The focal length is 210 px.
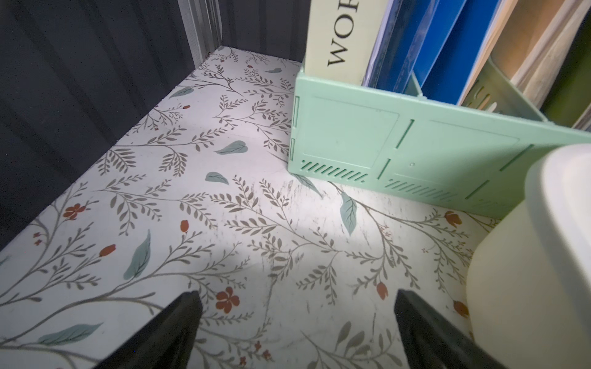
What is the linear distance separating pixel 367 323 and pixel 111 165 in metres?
0.242

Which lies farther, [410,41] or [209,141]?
[209,141]

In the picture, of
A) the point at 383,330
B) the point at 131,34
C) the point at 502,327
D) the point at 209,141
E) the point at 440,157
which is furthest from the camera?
the point at 131,34

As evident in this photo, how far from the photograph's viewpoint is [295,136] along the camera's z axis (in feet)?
0.555

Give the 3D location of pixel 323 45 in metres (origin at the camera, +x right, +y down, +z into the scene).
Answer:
(0.017, -0.079, 0.126)

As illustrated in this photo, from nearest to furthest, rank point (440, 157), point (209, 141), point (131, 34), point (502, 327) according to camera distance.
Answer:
point (502, 327)
point (440, 157)
point (209, 141)
point (131, 34)

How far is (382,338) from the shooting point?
0.131 metres

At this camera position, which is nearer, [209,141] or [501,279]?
[501,279]

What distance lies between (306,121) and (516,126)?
135 mm

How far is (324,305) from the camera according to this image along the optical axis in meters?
0.139

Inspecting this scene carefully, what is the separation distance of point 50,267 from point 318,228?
18.6cm

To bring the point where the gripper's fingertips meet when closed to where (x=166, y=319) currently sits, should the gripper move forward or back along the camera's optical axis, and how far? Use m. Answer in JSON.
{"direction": "back", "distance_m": 0.021}

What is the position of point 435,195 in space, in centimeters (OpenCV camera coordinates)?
(12.6, 1.0, 18.6)

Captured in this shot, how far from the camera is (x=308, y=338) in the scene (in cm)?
12.8

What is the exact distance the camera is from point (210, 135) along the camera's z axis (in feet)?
0.728

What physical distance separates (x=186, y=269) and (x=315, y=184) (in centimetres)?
12.3

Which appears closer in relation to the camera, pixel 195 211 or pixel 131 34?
pixel 195 211

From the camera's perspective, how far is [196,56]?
0.352 meters

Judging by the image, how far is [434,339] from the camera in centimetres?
7.0

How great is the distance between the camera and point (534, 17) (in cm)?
14.1

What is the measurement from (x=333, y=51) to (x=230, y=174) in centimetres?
12.8

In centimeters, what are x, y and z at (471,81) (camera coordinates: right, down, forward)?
(13.4, -7.4, 15.8)

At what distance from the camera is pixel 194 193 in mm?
180

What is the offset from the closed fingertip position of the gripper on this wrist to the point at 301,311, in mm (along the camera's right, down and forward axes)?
(4, 27, 40)

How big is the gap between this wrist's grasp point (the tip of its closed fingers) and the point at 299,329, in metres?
0.049

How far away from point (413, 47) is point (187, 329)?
0.193 m

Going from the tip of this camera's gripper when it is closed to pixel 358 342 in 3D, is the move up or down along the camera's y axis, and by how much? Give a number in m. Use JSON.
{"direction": "down", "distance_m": 0.041}
